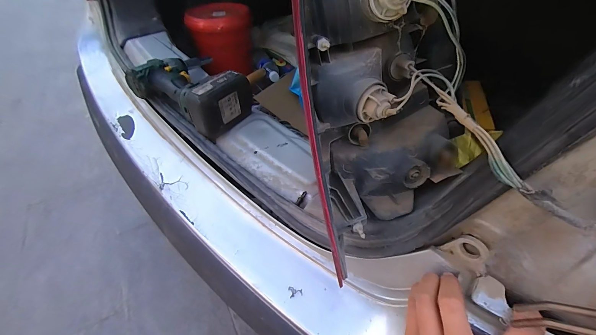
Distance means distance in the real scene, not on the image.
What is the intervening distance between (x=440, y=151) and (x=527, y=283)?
0.555 ft

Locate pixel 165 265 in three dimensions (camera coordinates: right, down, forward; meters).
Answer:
(-0.464, 0.342, 0.931)

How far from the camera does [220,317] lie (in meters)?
0.831

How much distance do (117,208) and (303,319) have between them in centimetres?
100.9

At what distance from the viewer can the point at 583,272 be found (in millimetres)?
282

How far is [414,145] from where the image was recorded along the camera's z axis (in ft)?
0.976

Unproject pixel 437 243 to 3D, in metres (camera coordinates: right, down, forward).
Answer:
(0.150, 0.083, 0.288)

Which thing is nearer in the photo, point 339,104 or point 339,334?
point 339,104

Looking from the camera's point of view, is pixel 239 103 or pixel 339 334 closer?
pixel 339 334

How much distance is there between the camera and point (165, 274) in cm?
91.1

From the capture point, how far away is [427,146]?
296 millimetres

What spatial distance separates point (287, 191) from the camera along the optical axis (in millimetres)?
404

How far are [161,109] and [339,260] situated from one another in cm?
45.4

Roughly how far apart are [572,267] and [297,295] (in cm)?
30.7

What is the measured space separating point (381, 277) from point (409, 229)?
95mm

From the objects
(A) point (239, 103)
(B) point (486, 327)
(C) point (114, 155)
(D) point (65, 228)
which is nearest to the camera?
(B) point (486, 327)

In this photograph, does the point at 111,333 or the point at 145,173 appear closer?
the point at 145,173

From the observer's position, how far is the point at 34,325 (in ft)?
2.528

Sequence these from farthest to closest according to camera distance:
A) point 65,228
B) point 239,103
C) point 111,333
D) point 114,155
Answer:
point 65,228, point 111,333, point 114,155, point 239,103

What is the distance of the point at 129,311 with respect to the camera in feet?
2.637

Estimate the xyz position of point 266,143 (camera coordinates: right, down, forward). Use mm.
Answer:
(-53, -40, 450)

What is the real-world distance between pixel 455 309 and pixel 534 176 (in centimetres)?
12.7

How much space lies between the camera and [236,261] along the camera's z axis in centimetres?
38.7
